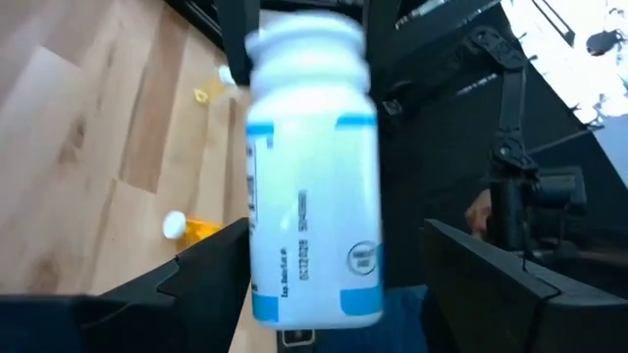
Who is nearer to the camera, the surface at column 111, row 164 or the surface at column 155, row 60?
The surface at column 111, row 164.
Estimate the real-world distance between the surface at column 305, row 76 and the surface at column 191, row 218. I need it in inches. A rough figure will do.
12 inches.
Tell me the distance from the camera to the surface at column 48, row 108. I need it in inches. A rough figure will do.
11 inches.
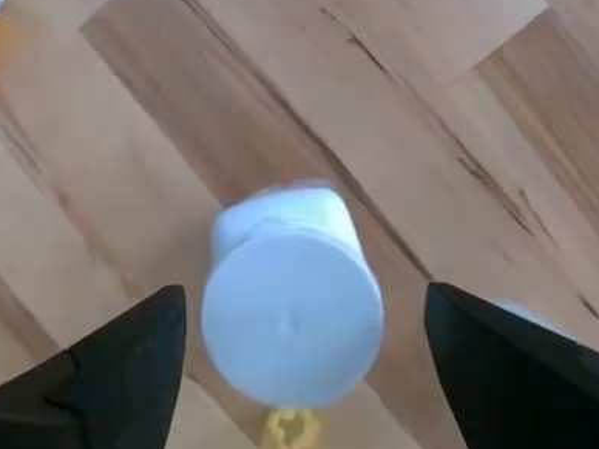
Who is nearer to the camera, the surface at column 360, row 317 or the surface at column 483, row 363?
The surface at column 483, row 363.
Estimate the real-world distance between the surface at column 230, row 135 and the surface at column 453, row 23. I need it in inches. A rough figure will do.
3 inches.
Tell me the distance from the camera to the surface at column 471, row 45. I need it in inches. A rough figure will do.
7 inches.
